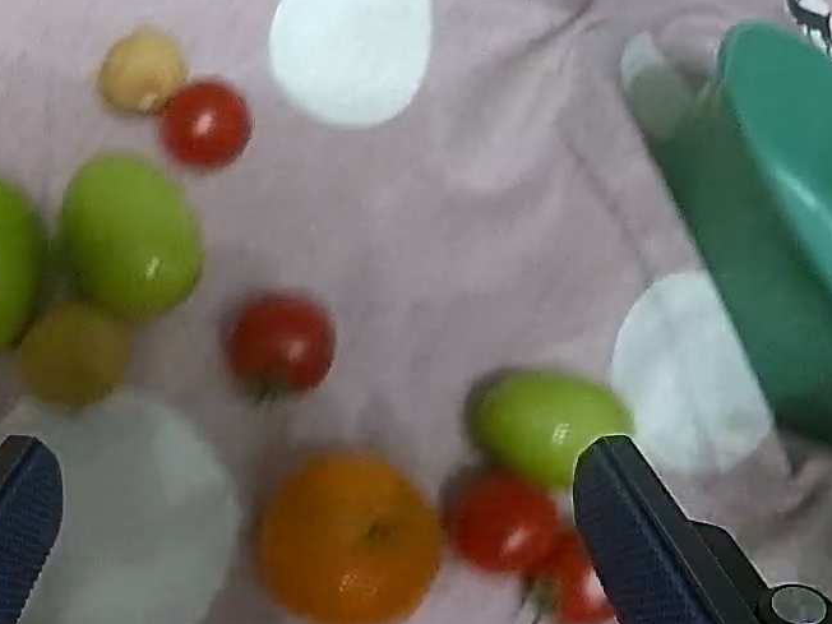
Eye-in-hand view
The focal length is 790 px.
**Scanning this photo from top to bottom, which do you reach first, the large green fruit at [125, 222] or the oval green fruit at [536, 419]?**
The large green fruit.

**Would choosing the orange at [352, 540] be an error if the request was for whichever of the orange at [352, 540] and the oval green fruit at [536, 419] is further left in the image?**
No.

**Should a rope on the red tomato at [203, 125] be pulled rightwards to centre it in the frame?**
Yes.

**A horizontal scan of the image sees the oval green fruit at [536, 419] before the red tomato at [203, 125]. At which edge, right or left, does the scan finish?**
Left.

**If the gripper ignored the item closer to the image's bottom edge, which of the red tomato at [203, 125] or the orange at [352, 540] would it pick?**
The red tomato.

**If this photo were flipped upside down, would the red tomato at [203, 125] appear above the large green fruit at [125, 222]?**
No.

